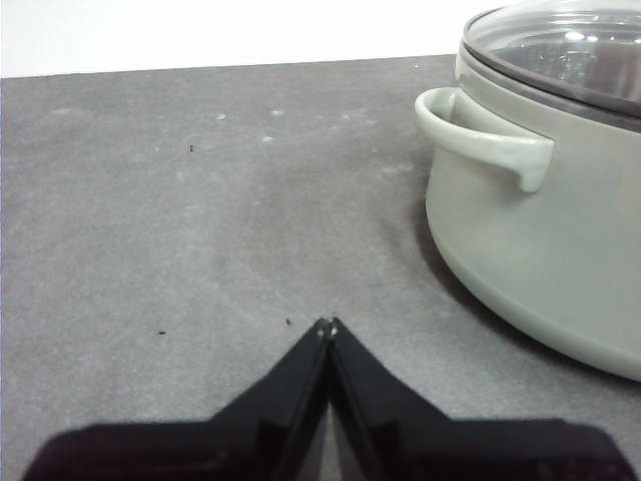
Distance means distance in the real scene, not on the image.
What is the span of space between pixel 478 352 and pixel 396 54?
58.9 cm

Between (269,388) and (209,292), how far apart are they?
209 millimetres

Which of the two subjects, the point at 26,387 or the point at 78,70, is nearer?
the point at 26,387

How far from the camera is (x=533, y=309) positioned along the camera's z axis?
8.74 inches

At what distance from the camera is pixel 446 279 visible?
300 millimetres

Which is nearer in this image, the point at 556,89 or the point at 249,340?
the point at 556,89

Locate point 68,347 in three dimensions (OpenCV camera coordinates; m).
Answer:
(-0.143, 0.059, 0.253)

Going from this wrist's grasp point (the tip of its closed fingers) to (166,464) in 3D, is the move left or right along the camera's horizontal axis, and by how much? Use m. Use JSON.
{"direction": "left", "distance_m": 0.018}

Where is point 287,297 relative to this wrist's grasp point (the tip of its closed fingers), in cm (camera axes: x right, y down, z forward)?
(-2.5, 0.8, 15.2)

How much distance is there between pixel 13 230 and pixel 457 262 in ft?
1.05

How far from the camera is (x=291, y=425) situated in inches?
3.03

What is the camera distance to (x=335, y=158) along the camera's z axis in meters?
0.44

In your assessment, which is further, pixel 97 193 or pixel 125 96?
pixel 125 96

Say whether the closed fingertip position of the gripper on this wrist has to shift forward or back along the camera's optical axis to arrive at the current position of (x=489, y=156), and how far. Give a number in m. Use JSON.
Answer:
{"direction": "forward", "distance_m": 0.054}

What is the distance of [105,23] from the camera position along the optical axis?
63.0 cm

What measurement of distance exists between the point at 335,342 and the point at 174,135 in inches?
16.76

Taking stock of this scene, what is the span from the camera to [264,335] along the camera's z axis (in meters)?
0.26

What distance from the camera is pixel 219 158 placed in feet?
1.44

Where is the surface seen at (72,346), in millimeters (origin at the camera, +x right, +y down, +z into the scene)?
(-141, 58, 253)

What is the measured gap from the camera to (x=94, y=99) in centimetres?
56.6

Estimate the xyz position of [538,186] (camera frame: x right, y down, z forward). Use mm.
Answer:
(90, -23, 195)

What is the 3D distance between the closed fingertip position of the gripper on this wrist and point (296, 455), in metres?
0.05

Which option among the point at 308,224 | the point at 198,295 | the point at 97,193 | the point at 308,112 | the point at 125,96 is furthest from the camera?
the point at 125,96

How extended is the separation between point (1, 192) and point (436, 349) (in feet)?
1.23

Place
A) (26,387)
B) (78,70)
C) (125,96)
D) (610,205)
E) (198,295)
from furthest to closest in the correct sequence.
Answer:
(78,70) > (125,96) > (198,295) > (26,387) > (610,205)

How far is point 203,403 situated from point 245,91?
0.46 metres

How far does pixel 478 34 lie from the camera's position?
27.5 centimetres
